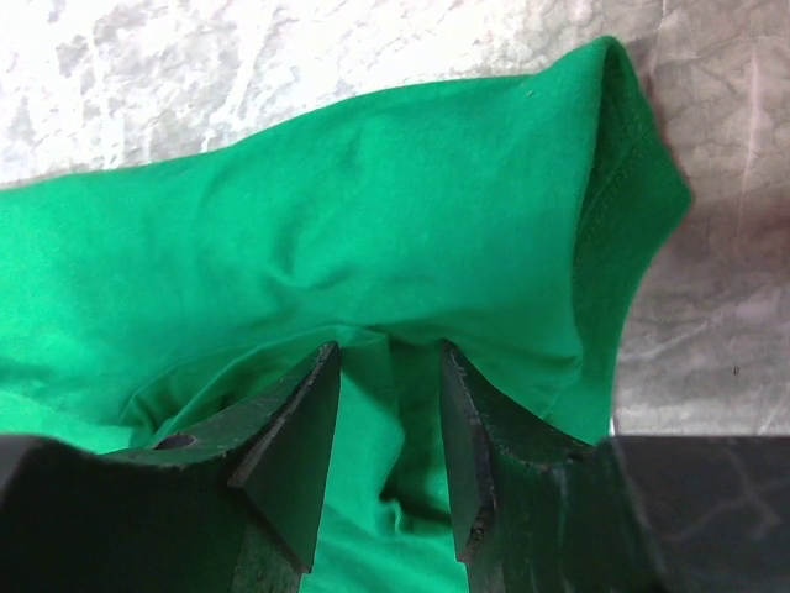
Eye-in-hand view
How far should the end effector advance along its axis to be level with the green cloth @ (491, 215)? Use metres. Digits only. 0.006
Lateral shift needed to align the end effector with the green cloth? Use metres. 0.026 to the right
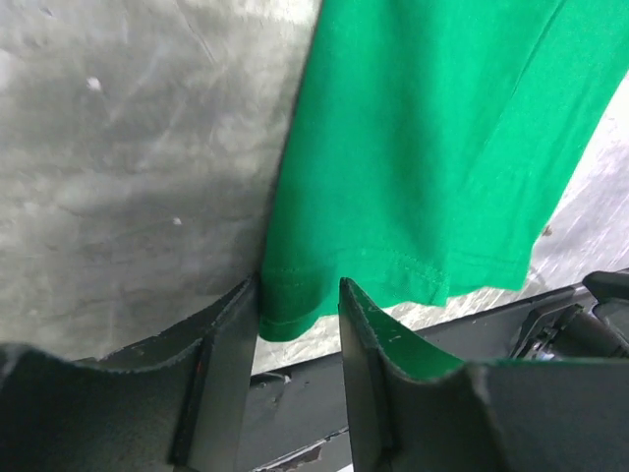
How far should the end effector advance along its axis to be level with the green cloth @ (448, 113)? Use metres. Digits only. 0.051
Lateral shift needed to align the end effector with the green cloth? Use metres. 0.058 to the right
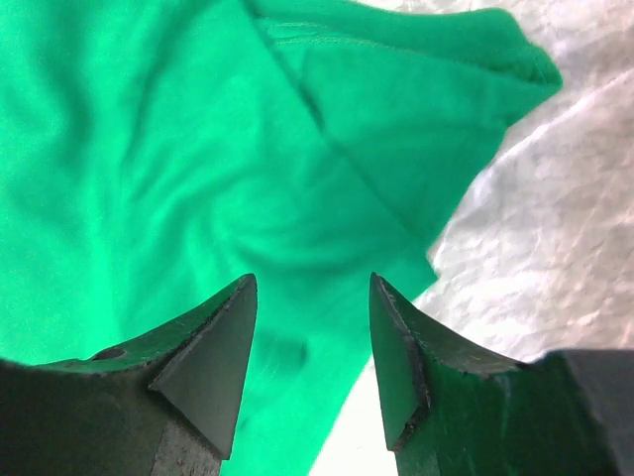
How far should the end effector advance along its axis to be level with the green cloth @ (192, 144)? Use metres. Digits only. 0.060
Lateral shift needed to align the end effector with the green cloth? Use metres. 0.054 to the left
